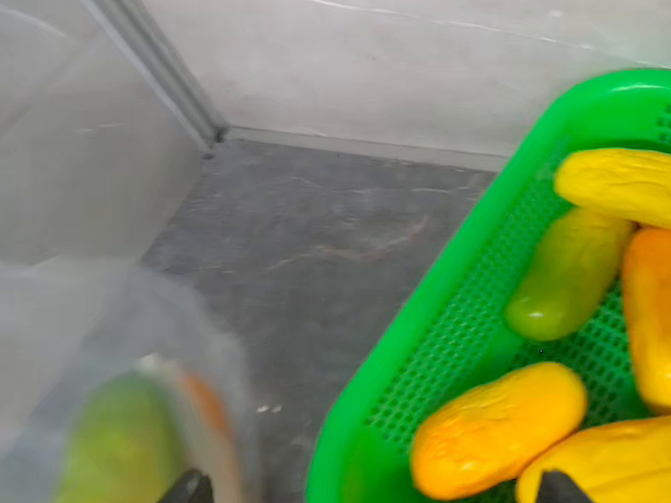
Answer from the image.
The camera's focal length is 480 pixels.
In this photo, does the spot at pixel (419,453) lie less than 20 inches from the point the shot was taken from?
Yes
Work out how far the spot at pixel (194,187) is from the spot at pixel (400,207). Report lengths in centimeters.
29.0 centimeters
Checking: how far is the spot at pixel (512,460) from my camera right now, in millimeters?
283 millimeters
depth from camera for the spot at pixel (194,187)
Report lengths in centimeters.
63.8 centimeters
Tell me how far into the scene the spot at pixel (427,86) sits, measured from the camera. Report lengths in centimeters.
45.8 centimeters
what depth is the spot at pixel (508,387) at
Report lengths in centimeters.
30.0 centimeters
